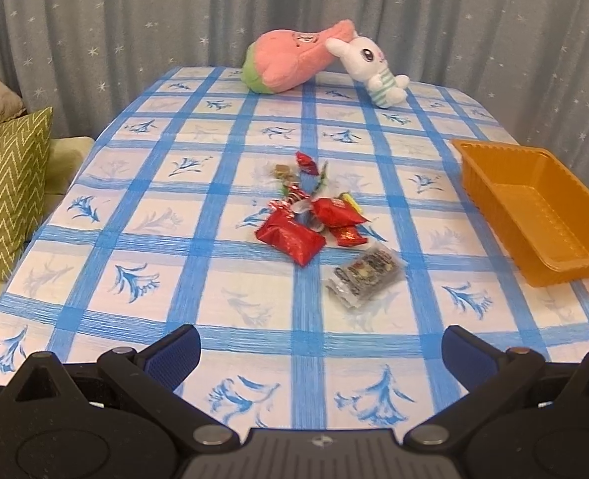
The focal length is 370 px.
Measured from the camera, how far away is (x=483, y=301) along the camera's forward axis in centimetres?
35.9

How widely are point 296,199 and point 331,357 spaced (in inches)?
8.06

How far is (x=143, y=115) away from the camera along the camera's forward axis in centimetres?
62.9

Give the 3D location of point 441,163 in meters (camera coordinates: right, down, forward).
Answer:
(0.239, -0.125, 0.566)

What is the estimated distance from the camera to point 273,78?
0.638 meters

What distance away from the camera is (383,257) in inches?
14.66

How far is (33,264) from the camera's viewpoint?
0.355m

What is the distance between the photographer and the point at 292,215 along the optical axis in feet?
1.354

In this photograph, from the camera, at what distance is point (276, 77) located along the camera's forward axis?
638mm

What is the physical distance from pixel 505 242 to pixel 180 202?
414 mm

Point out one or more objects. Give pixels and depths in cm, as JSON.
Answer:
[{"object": "blue-and-white checked tablecloth", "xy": [212, 241], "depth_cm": 40.4}]

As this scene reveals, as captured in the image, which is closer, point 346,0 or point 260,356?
point 260,356

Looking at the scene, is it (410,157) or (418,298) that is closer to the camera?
(418,298)

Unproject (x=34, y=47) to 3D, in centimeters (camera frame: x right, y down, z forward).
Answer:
(-81.6, -58.3, 81.8)

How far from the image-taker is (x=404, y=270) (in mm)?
388

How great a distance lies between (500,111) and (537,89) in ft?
0.523

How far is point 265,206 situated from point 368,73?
384 mm

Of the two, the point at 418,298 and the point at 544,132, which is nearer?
the point at 418,298
